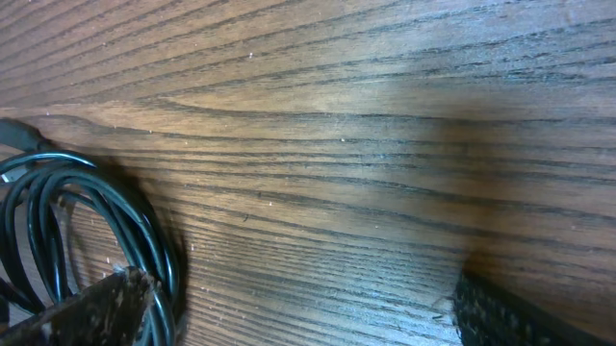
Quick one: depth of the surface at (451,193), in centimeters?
9.4
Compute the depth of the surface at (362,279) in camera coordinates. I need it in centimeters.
11.1
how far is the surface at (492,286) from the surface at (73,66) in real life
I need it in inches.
7.9
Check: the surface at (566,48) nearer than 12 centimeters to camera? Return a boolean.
true
